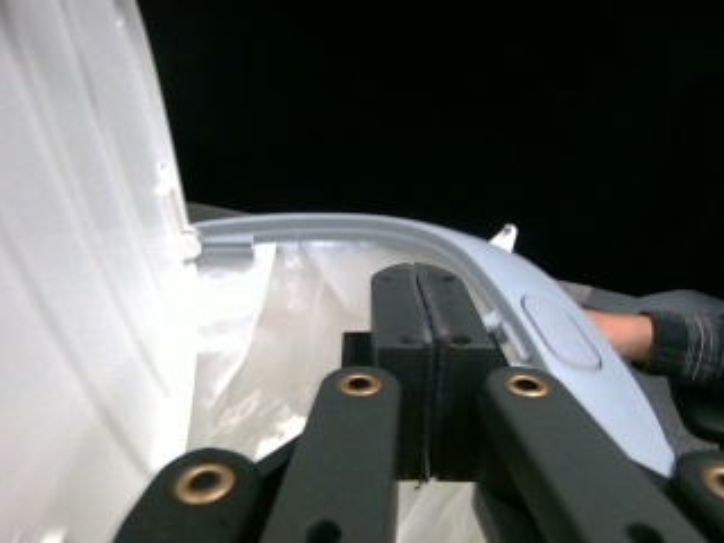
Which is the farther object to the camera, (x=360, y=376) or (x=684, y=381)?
(x=684, y=381)

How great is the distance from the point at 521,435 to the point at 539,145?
1256 mm

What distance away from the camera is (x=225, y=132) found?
1.35 m

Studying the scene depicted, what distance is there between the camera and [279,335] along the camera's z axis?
0.25 metres

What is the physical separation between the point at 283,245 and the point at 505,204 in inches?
45.70

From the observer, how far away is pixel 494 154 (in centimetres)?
123.1

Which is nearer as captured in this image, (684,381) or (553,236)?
(684,381)

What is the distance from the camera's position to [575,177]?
1.23 m

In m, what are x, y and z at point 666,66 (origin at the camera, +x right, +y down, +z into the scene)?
(0.666, -0.449, 1.056)

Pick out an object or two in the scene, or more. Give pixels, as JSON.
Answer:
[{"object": "clear liner", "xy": [263, 340]}]

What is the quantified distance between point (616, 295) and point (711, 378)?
3.574 ft

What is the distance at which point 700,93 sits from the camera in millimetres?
1075

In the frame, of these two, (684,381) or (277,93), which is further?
(277,93)

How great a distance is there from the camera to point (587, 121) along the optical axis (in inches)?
45.14

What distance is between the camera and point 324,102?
48.81 inches

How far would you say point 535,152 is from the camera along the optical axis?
3.973ft

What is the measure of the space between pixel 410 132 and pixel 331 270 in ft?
3.50

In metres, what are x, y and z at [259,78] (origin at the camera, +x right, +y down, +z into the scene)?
(-0.261, -0.491, 1.240)
